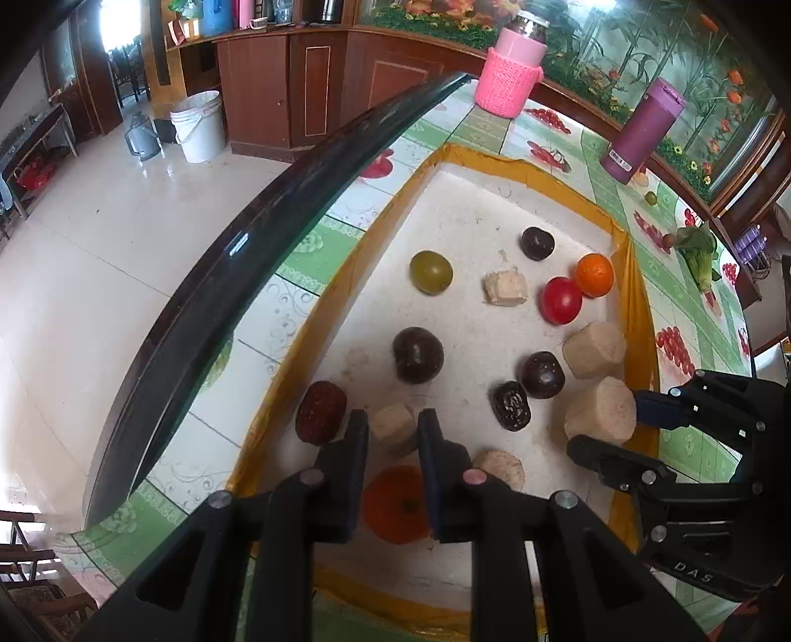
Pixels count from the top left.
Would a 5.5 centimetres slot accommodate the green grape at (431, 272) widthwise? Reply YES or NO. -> YES
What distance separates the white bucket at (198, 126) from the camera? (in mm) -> 1038 millimetres
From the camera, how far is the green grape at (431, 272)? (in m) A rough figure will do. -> 0.16 metres
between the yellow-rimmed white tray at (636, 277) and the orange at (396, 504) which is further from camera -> The yellow-rimmed white tray
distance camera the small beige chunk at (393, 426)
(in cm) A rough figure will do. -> 12 centimetres
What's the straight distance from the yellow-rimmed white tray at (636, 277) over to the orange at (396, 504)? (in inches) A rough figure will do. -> 9 inches
